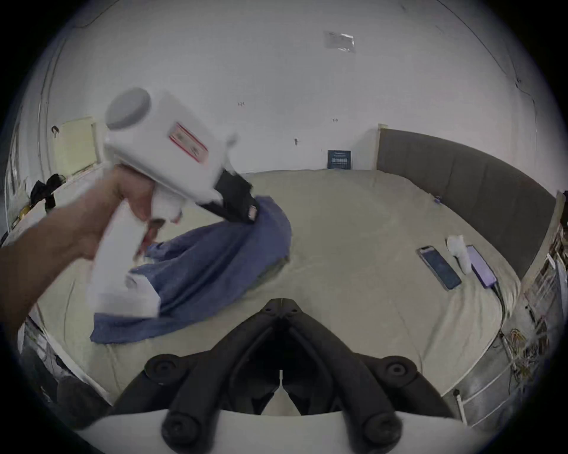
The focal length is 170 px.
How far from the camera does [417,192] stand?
58.7 centimetres

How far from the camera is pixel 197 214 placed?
550mm

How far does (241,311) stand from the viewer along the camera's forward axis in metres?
0.260

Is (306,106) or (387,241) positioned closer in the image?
(387,241)

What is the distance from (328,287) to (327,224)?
208mm

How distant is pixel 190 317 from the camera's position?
23.4cm

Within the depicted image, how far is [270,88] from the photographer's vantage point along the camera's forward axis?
81.1 centimetres

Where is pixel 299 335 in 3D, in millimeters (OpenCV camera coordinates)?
(7, 52, 69)

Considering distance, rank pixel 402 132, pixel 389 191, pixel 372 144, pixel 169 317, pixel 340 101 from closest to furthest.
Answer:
pixel 169 317
pixel 389 191
pixel 402 132
pixel 340 101
pixel 372 144

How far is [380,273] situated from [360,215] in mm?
233

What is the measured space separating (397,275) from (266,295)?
27.5 centimetres

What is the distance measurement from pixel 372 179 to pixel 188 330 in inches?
37.13

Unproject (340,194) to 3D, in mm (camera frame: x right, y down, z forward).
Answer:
(229, -134, 643)

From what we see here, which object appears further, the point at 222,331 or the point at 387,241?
the point at 387,241

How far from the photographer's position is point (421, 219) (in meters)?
0.442

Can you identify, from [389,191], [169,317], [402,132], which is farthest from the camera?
[402,132]

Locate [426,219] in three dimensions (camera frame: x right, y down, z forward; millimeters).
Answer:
(484, -26, 437)

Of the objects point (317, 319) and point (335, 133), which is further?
point (335, 133)

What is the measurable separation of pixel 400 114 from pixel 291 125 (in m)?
0.880

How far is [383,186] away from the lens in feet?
2.277

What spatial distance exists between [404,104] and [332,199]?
117.1cm

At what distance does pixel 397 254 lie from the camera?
1.129 feet

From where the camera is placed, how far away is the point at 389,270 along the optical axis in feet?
1.022
